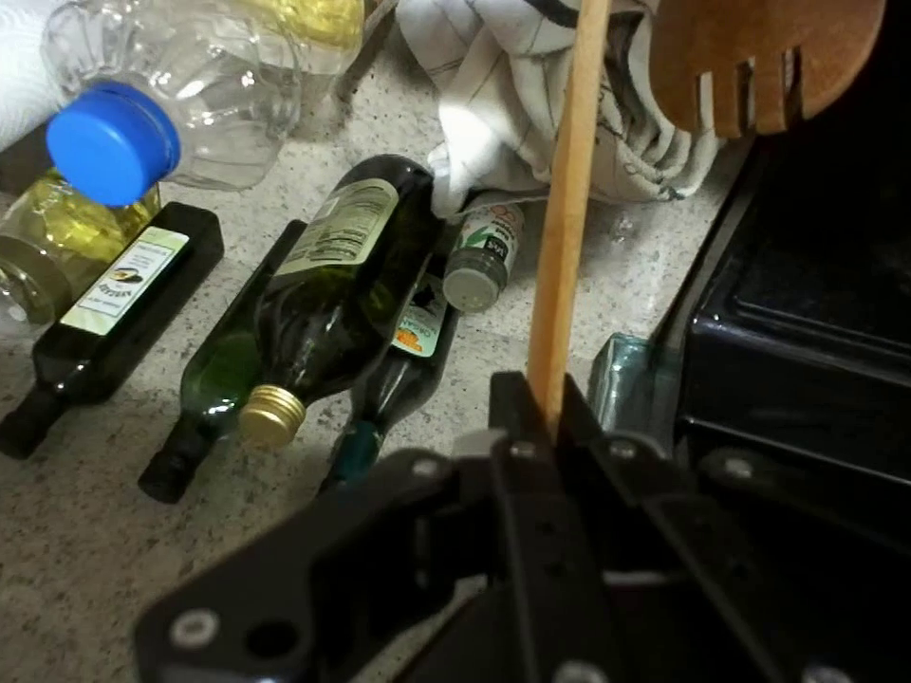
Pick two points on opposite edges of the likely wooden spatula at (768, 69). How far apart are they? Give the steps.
Actual size ~ 6.2 cm
Opposite edges: (650, 69), (861, 69)
Apparent size = 861 - 650 = 211 px
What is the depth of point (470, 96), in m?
0.445
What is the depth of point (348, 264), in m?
0.454
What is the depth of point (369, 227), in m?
0.478
